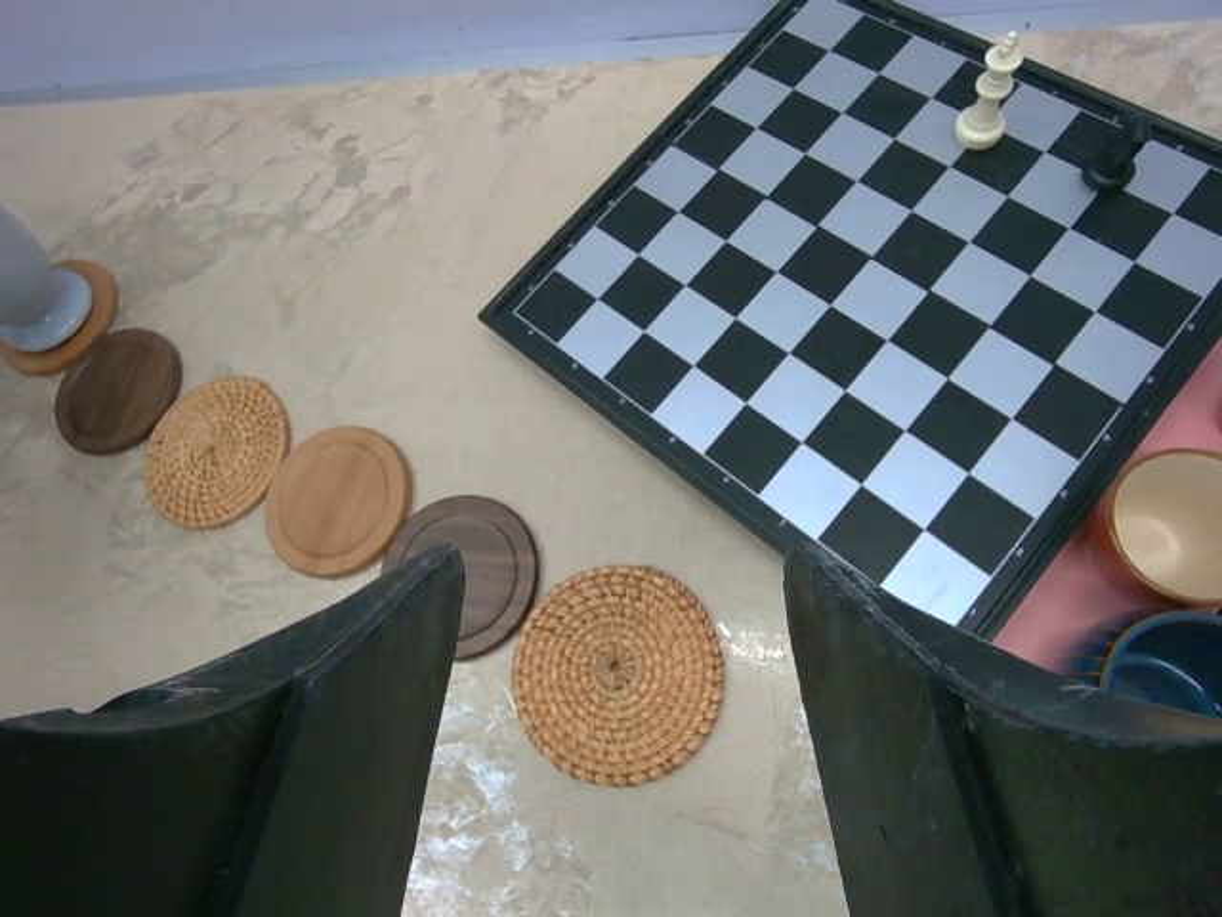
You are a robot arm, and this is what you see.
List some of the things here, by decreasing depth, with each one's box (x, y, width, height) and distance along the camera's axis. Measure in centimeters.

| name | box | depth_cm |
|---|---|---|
| round light wooden coaster | [0, 260, 118, 116] | 51.9 |
| light grey cup | [0, 206, 92, 146] | 49.3 |
| round dark wooden coaster | [55, 329, 126, 126] | 48.6 |
| round woven coaster | [145, 376, 143, 153] | 45.8 |
| round light wooden coaster | [263, 426, 149, 151] | 43.1 |
| round dark wooden coaster | [382, 495, 156, 164] | 40.3 |
| white chess piece | [955, 31, 68, 120] | 40.2 |
| black and white chessboard | [481, 0, 741, 632] | 37.9 |
| black chess piece | [1083, 113, 68, 78] | 37.9 |
| round woven coaster | [512, 565, 212, 222] | 37.1 |
| pink tray | [993, 344, 229, 327] | 34.5 |
| dark blue bowl | [1100, 611, 122, 107] | 31.8 |
| orange bowl | [1102, 449, 120, 157] | 30.1 |

